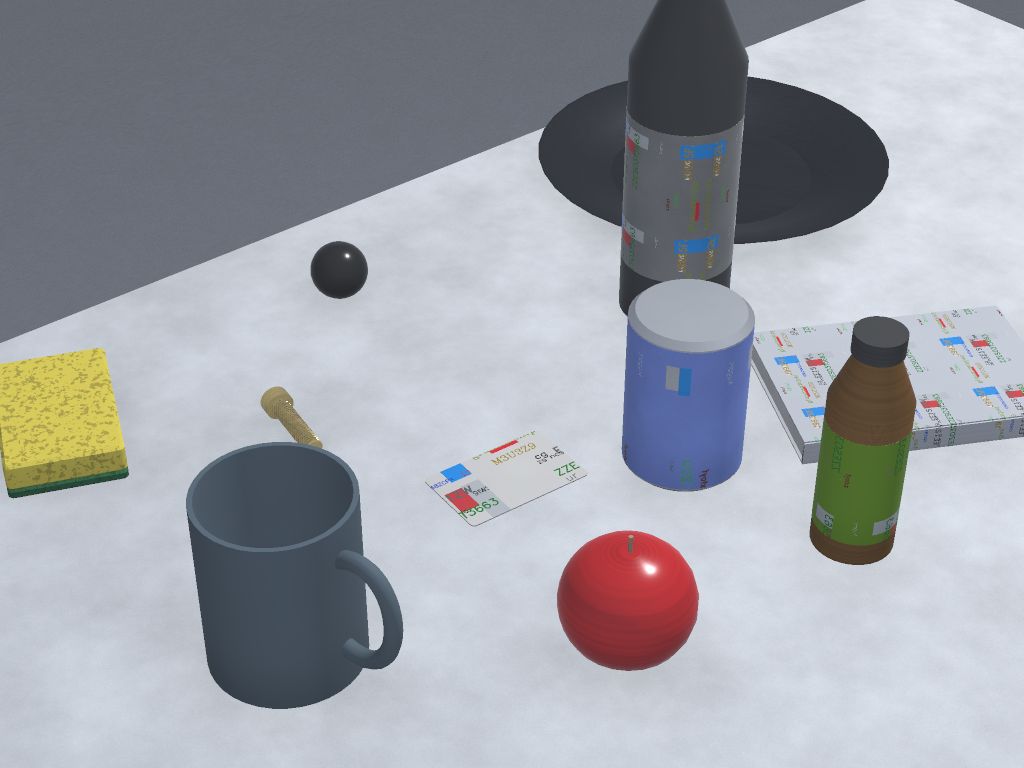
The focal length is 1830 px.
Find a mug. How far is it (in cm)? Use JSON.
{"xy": [292, 594], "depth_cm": 91.3}
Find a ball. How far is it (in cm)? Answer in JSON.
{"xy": [339, 270], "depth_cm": 124.6}
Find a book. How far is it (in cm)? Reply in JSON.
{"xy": [941, 365], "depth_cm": 118.0}
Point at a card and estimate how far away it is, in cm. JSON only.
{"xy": [505, 478], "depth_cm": 111.2}
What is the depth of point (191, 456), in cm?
113.1
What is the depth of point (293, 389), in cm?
118.7
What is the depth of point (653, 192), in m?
1.18
